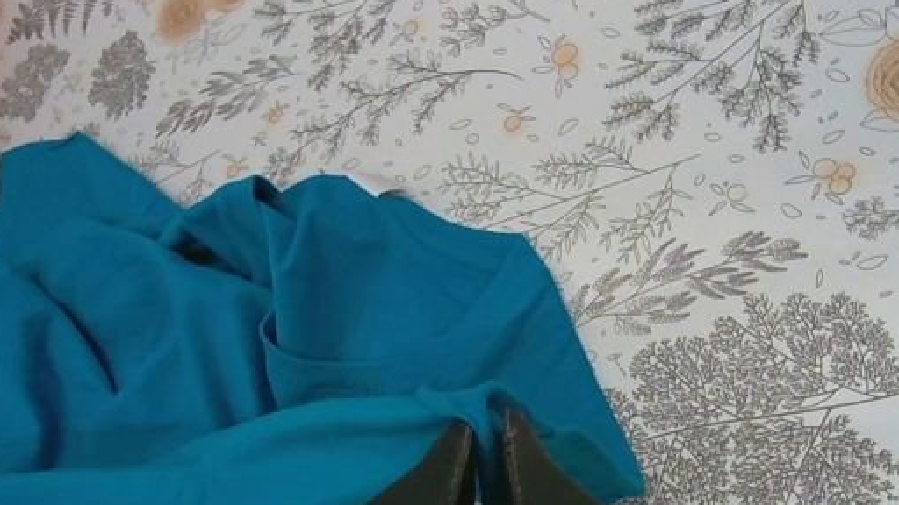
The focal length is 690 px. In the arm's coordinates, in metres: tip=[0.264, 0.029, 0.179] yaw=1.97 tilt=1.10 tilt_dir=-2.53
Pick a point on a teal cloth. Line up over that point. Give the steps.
Teal cloth: pixel (234, 363)
Spot straight below the gripper: (631, 445)
Offset right in the picture ~ -0.203 m
Offset up in the picture ~ 0.042 m
Picture right, in the arm's axes = (cos(yaw), sin(yaw)) = (cos(1.97), sin(1.97)) = (-0.389, 0.921)
Picture up, in the arm's axes = (-sin(yaw), cos(yaw)) = (-0.921, -0.389)
Move = offset right * picture right + offset up * picture up = -0.203 * (-0.389, 0.921) + 0.042 * (-0.921, -0.389) = (0.040, -0.203) m
New position = tip + move = (0.264, 0.029) + (0.040, -0.203) = (0.304, -0.174) m
Distance to move = sqrt(0.040**2 + (-0.203)**2) = 0.207 m
Lined up before moving (within 0.02 m)? 0.207 >= 0.02, so no
